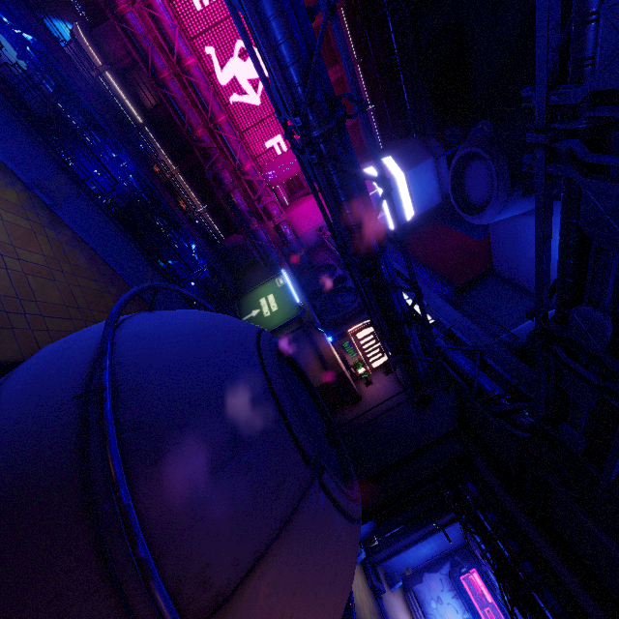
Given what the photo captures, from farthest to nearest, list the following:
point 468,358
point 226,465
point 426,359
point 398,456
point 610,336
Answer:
1. point 468,358
2. point 398,456
3. point 426,359
4. point 610,336
5. point 226,465

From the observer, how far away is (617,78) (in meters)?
3.72

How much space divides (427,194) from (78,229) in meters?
38.2

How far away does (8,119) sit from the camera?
11484mm

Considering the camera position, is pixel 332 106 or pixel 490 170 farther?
pixel 490 170

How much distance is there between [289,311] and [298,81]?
57.8 feet

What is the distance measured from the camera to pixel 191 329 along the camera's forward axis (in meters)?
5.28

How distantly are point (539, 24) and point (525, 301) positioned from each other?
29.6m

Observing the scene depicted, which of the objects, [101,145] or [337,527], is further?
[101,145]

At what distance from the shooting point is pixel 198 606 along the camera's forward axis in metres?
3.23

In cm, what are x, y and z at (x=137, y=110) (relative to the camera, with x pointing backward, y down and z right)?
(-3131, -2011, -1737)

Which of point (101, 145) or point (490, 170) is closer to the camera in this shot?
point (490, 170)

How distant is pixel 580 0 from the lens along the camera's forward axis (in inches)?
156

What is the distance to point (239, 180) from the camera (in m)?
37.9

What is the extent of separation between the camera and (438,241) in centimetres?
3878

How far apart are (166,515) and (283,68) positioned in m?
11.0

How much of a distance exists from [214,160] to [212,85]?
7.71m

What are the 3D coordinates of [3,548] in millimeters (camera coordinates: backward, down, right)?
(-3072, 2376, -3039)

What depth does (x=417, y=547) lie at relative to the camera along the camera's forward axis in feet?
84.1

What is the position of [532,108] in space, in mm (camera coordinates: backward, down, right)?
(-42000, -27234, 30253)

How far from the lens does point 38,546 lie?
10.1ft

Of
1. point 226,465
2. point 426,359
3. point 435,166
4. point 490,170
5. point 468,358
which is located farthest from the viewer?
point 435,166

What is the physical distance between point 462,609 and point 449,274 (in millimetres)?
30510
